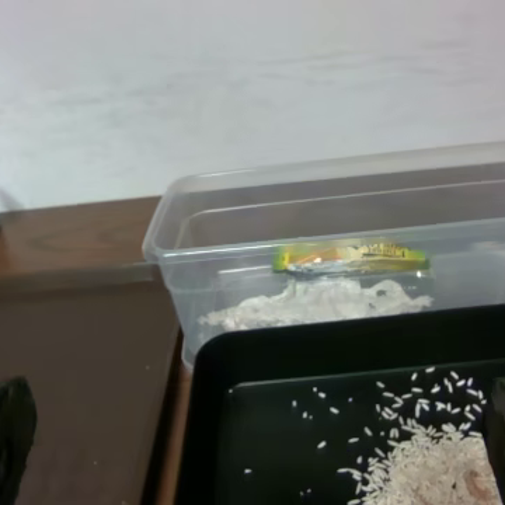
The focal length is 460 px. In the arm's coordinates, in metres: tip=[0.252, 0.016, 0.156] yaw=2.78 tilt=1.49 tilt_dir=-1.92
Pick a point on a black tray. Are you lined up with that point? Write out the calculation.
Black tray: pixel (271, 349)
Where the gripper would land, going straight down: below the picture
Error right in the picture: about -0.012 m
Error up in the picture: about 0.171 m
Picture right, in the arm's axes = (cos(yaw), sin(yaw)) = (cos(2.78), sin(2.78)) = (-0.935, 0.354)
Picture up, in the arm's axes = (-sin(yaw), cos(yaw)) = (-0.354, -0.935)
Move = error right * picture right + error up * picture up = -0.012 * (-0.935, 0.354) + 0.171 * (-0.354, -0.935) = (-0.049, -0.164) m
New position = tip + move = (0.252, 0.016) + (-0.049, -0.164) = (0.203, -0.148) m
Distance to move = sqrt((-0.049)^2 + (-0.164)^2) = 0.171 m
Lined up (within 0.02 m)? 0.171 >= 0.02, so no
